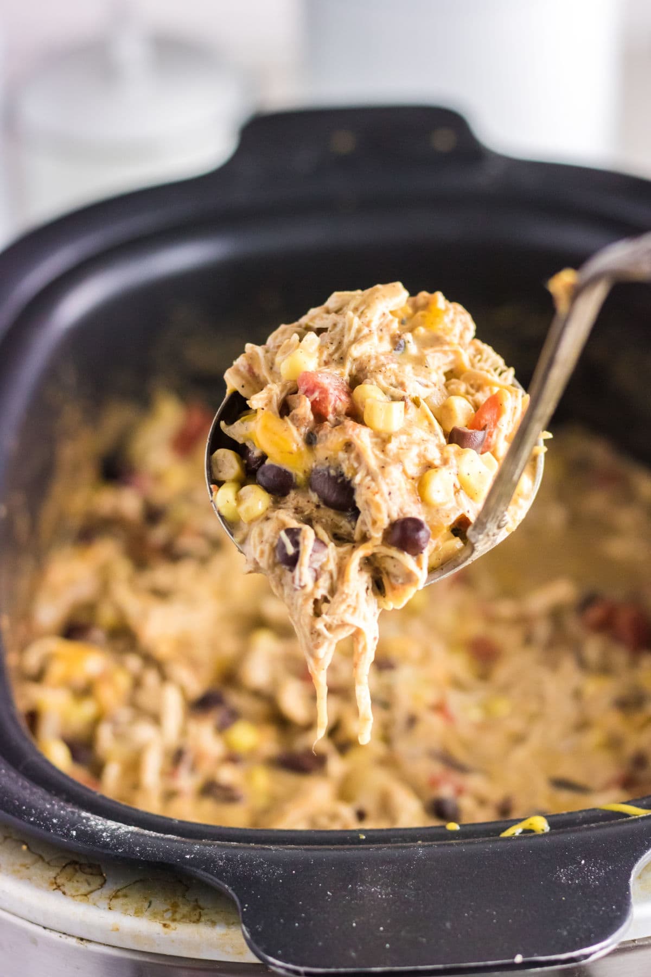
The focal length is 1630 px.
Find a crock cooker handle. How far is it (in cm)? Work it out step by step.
Position in the image: (351, 146)
Endpoints: (208, 176), (492, 152)
Size in pixels = √((492 − 208)² + (176 − 152)²) = 285 px
Actual size ≈ 11.5 cm
Depth = focal length × actual size / size in pixels = 1630 × 11.5 / 285 = 65.8 cm
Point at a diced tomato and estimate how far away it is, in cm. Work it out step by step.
Position in the image: (488, 420)
Endpoints: (481, 454), (493, 394)
Size in pixels = √((493 − 481)² + (454 − 394)²) = 61 px
Actual size ≈ 1.8 cm
Depth = focal length × actual size / size in pixels = 1630 × 1.8 / 61 = 48.1 cm
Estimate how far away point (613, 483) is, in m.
0.688
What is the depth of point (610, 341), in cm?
65.3
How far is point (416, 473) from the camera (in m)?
0.461
